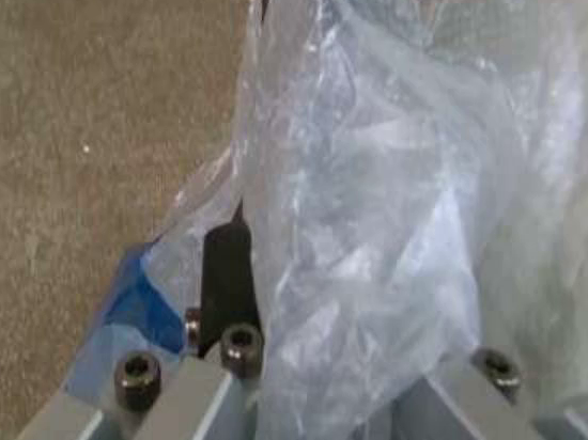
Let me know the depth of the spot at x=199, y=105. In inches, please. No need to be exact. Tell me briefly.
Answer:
The spot at x=199, y=105 sits 19 inches from the camera.
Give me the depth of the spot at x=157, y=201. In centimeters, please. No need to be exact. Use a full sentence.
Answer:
Relative to the camera, the spot at x=157, y=201 sits at a depth of 41 centimeters.
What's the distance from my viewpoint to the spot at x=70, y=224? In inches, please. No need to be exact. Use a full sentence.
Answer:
Along the camera's viewing axis, the spot at x=70, y=224 is 15 inches out.
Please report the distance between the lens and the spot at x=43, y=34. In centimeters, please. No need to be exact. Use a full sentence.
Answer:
From where the picture was taken, the spot at x=43, y=34 is about 44 centimeters away.
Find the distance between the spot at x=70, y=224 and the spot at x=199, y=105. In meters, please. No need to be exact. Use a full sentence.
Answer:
A straight line from the spot at x=70, y=224 to the spot at x=199, y=105 would be 0.15 meters long.
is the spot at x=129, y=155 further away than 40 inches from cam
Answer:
nope
